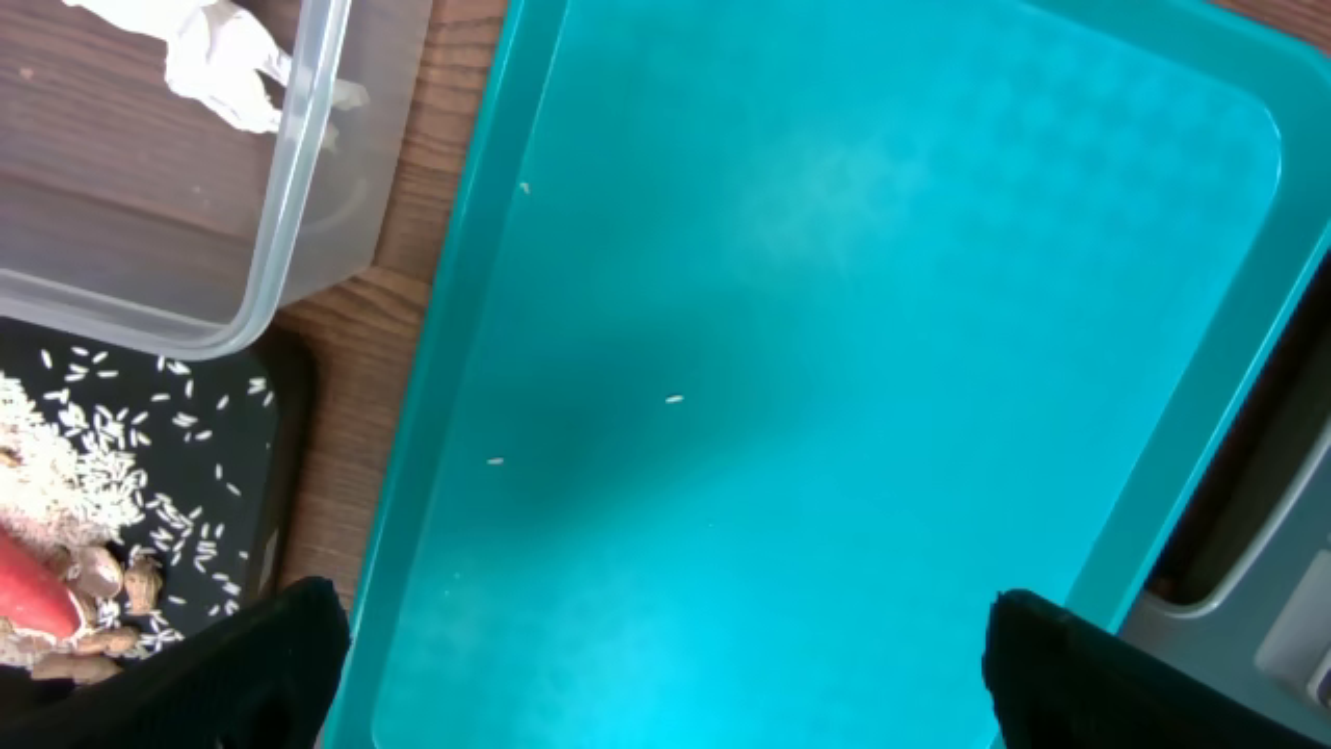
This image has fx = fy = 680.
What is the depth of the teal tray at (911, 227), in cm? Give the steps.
Real span ≈ 31.8 cm
Opposite edges: (414, 374), (1255, 374)
Apparent span = 1255 − 414 = 841 px
Depth = focal length × real span / apparent span = 680 × 31.8 / 841 = 25.7 cm
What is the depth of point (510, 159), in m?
0.240
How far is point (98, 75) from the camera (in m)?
0.233
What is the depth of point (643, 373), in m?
0.261
